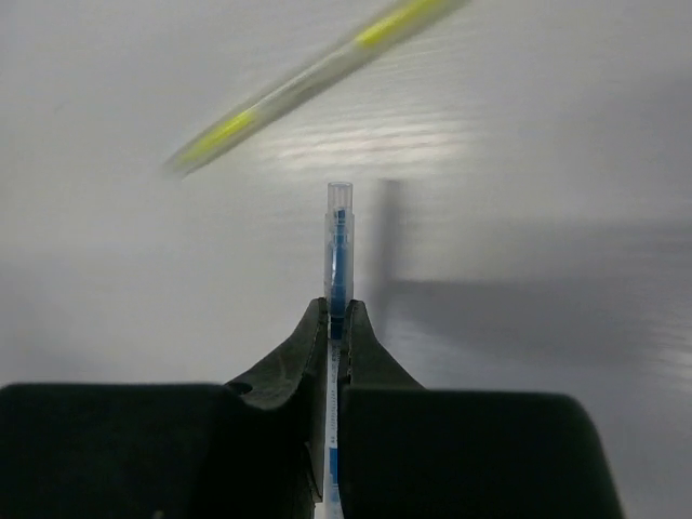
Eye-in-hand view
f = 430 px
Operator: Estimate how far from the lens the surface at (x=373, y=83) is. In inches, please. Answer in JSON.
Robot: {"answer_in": 6}
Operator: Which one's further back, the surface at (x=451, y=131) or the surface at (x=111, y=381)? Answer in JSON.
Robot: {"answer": "surface at (x=111, y=381)"}
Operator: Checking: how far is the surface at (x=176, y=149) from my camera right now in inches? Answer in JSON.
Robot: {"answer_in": 7}
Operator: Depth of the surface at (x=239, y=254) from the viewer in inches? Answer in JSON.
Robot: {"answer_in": 7}
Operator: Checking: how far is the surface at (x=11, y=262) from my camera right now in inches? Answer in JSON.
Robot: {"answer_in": 10}
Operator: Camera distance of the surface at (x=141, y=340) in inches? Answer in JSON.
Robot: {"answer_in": 9}
